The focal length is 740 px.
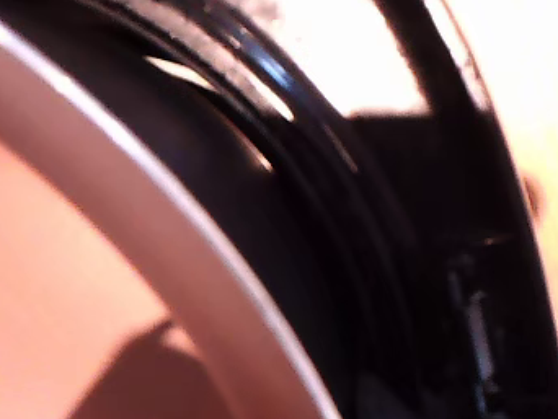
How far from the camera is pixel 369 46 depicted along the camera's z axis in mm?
126

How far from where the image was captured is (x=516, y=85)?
295mm

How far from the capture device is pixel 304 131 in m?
0.13

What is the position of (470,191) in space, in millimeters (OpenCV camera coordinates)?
(32, -3, 123)

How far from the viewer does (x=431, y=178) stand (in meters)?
0.12

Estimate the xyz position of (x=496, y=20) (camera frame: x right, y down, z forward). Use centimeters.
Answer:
(8.7, -7.6, 29.5)

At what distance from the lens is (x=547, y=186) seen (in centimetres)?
29.5

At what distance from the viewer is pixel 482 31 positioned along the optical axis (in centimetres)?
29.6

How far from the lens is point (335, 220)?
129mm

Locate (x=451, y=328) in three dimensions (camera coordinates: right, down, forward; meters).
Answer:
(0.029, 0.020, 0.122)

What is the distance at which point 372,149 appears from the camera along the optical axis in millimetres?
127

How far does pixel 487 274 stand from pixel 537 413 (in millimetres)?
25

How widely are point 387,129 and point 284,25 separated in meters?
0.03

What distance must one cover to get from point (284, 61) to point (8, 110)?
0.06 metres

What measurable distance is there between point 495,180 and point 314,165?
3.1cm

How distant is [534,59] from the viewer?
0.29 m

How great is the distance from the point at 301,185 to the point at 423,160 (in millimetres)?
22

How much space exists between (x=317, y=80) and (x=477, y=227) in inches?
1.46
